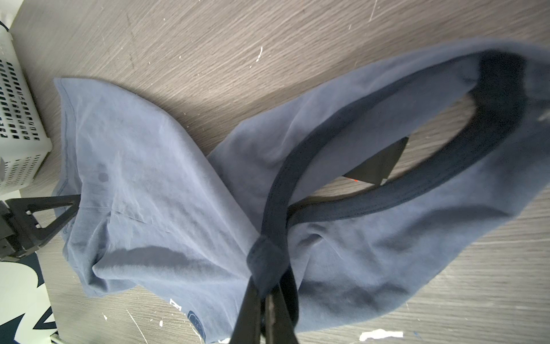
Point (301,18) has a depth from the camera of 155 mm.
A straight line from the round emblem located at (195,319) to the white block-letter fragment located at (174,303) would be 42 mm long.
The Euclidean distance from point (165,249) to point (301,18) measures 287 mm.
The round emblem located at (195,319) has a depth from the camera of 255 mm.
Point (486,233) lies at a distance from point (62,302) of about 806 mm.
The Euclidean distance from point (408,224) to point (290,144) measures 104 mm.
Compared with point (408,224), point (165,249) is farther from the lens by 122 mm.
